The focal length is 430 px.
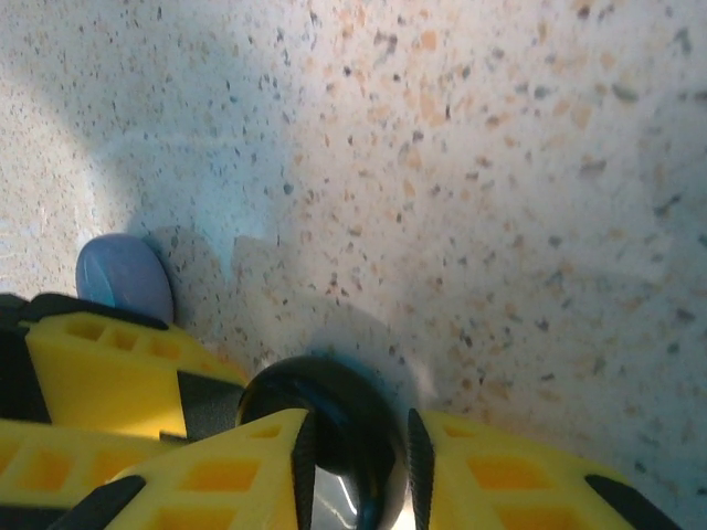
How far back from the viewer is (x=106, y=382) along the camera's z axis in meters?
0.12

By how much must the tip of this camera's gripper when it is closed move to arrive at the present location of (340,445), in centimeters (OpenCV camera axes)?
(-0.5, 0.5, 0.3)

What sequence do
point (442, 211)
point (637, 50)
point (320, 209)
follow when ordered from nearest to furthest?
point (637, 50) < point (442, 211) < point (320, 209)

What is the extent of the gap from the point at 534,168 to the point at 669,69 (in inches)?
0.89

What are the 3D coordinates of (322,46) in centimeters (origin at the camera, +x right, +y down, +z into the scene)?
(-0.8, -5.1, 9.9)

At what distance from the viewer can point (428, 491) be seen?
0.237 ft

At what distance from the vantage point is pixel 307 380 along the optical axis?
4.02 inches

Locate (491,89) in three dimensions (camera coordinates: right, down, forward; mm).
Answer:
(25, -32, 78)

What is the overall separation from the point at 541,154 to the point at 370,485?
76 millimetres

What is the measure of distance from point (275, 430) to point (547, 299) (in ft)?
0.18

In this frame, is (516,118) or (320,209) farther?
(320,209)

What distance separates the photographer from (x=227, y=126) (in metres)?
0.12

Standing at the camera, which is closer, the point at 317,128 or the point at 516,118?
the point at 516,118

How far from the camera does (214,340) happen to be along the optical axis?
0.15 m

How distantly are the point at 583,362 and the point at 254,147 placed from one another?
0.312 ft

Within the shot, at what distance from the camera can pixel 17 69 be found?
0.722ft

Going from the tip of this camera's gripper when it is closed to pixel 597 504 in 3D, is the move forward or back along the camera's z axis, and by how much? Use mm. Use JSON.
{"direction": "back", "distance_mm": 39}

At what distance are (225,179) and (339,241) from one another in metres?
0.05

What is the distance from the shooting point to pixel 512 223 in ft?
0.26

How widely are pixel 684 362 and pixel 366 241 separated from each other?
6.3 centimetres

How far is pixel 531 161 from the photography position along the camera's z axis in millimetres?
76

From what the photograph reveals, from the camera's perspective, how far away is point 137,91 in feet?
0.50

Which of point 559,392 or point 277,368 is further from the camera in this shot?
point 277,368

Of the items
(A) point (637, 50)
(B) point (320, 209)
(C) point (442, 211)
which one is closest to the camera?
(A) point (637, 50)

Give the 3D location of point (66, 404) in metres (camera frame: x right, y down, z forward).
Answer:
(-0.083, 0.039, 0.124)

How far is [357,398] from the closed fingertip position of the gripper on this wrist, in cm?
0.8

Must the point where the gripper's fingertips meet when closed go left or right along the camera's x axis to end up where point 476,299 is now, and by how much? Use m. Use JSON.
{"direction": "right", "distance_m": 0.023}
